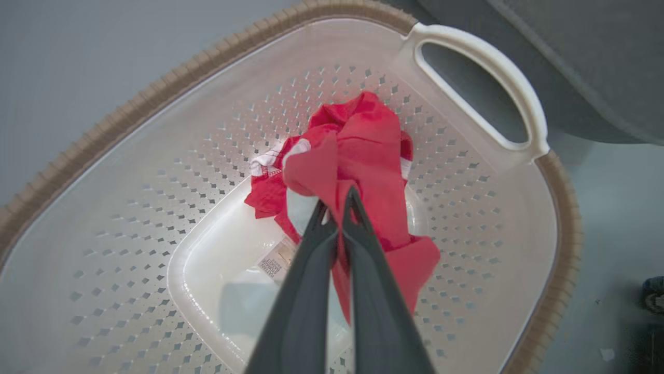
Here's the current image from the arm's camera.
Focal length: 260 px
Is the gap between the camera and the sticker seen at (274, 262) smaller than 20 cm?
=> No.
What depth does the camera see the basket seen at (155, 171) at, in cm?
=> 15.0
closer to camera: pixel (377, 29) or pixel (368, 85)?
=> pixel (377, 29)
